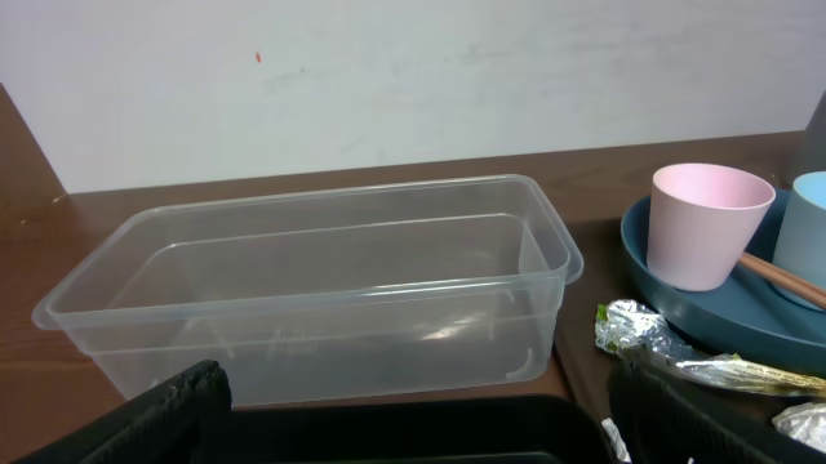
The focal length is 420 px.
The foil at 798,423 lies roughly 24.4 centimetres from the fingertips.
